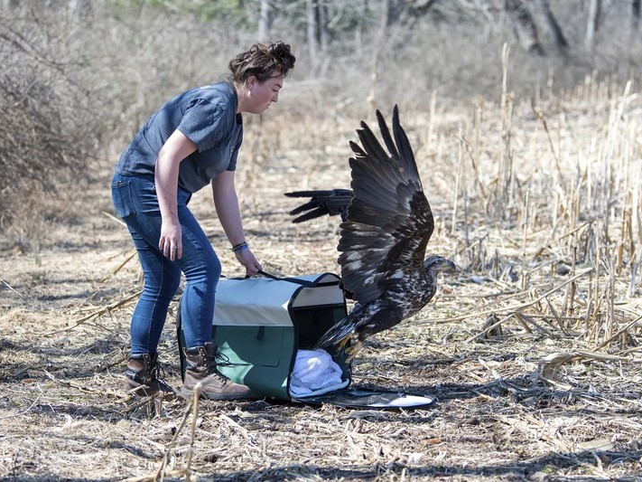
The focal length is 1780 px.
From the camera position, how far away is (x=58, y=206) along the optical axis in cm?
2104

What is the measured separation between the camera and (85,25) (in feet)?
84.3

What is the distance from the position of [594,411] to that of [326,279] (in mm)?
1627

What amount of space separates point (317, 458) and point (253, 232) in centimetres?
1130

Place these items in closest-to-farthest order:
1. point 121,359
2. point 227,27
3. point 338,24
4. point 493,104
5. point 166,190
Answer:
point 166,190 < point 121,359 < point 493,104 < point 227,27 < point 338,24

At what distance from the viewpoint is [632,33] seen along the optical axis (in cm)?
5143

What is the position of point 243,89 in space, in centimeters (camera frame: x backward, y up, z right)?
(-858, 73, -37)

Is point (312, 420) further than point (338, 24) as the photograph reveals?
No

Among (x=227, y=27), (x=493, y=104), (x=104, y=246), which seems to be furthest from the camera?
(x=227, y=27)

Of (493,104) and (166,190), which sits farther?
(493,104)

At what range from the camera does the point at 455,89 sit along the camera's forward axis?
45416mm

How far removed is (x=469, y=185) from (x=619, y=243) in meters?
9.52

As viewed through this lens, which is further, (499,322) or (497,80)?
(497,80)

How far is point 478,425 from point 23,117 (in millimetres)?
10368

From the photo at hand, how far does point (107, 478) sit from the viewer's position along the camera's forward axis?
7.20m

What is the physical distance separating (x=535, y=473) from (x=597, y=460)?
346mm

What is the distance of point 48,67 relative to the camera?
19.0 meters

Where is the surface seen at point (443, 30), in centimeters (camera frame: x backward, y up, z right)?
(-5123, 606, 354)

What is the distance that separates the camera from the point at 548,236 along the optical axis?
17.0m

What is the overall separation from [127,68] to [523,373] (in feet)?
58.6

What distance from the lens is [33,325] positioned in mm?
12229

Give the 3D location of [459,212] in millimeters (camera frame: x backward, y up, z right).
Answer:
(-19536, 317, 1518)

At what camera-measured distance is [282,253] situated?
1694cm
